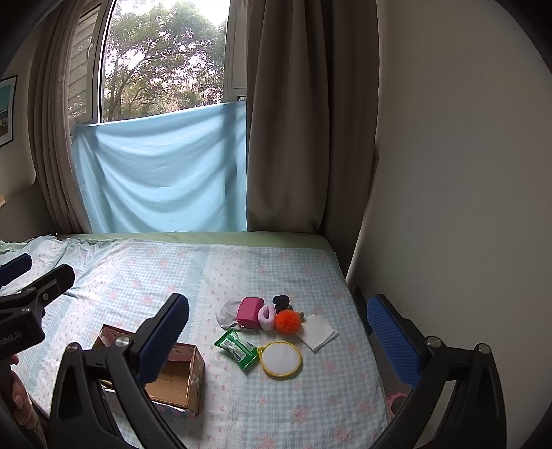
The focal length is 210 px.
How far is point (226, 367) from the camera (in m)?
0.484
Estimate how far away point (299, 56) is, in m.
0.580
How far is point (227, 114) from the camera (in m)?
0.921
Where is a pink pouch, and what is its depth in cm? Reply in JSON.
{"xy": [248, 311], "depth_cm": 60.6}
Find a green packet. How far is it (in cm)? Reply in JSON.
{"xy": [242, 350], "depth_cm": 50.2}
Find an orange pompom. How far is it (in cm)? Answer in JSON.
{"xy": [288, 320], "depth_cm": 56.2}
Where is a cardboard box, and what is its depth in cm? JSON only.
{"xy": [177, 387], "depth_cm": 40.6}
